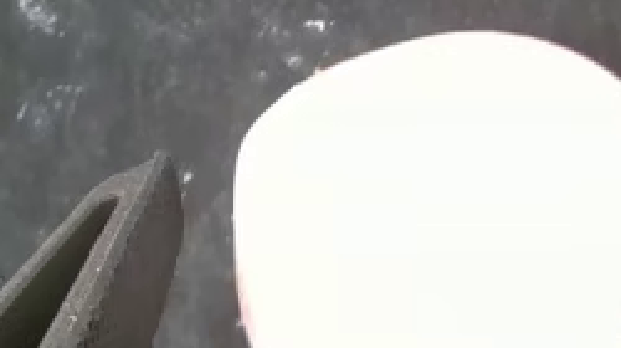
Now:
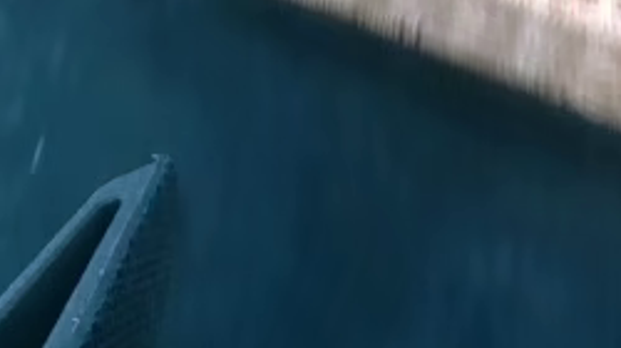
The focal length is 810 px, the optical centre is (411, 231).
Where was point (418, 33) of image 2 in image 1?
out of view
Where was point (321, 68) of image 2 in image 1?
out of view
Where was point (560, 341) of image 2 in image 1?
out of view
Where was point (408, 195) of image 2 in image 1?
out of view
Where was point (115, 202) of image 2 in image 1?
on the gripper
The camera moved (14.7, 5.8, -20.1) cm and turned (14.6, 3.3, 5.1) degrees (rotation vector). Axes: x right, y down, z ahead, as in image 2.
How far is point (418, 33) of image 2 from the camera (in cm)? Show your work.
Match in image 1: out of view, so can't triangulate
Depth ≈ 35.3 cm
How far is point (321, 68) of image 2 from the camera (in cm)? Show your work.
Match in image 1: out of view, so can't triangulate
Depth ≈ 35.2 cm
